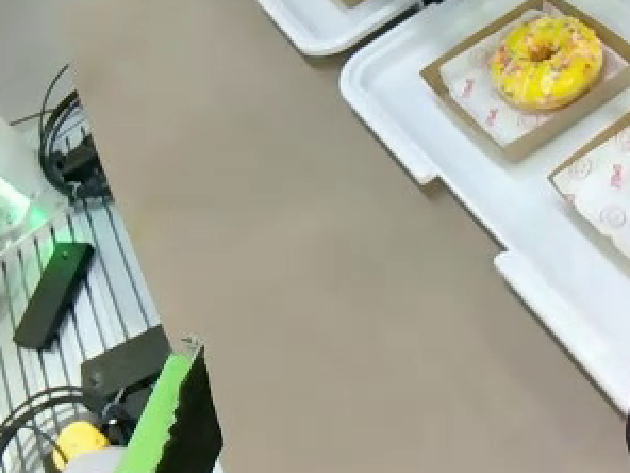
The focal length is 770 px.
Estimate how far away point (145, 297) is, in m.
0.85
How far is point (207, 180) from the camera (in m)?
0.72
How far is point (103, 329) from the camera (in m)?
0.84
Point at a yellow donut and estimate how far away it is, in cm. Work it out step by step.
Location: (548, 62)
Opposite edges: (496, 88), (597, 37)
Span in the image = sqrt((597 - 496)^2 + (88 - 37)^2) = 113 px
True span: about 9.3 cm
Distance from the camera = focal length * true span / span in the image = 770 * 9.3 / 113 = 63.4 cm
